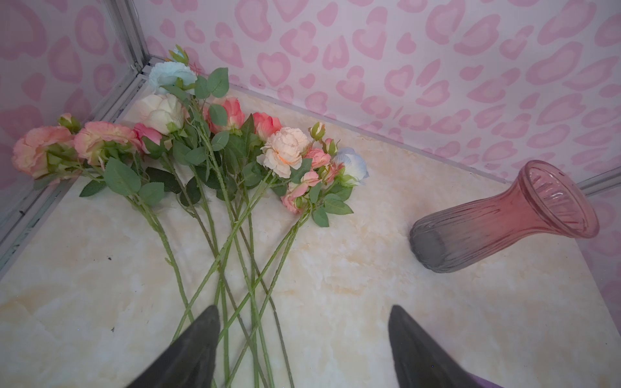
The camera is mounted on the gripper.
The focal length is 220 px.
[request] Distance of the point at (81, 58) relative to the point at (250, 324) in m? No need to be exact. Just the number.
[reply] 0.51
[request] Estimate depth: the point at (81, 58). (in m) No need to be exact. Just the number.
[reply] 0.38
[request] Checking: how far is the point at (478, 344) from my camera right now in m? No need to be exact. Just the number.
[reply] 0.38
[request] I'd like the distance from the camera to the point at (250, 324). (in m) No need to be exact. Just the number.
[reply] 0.30
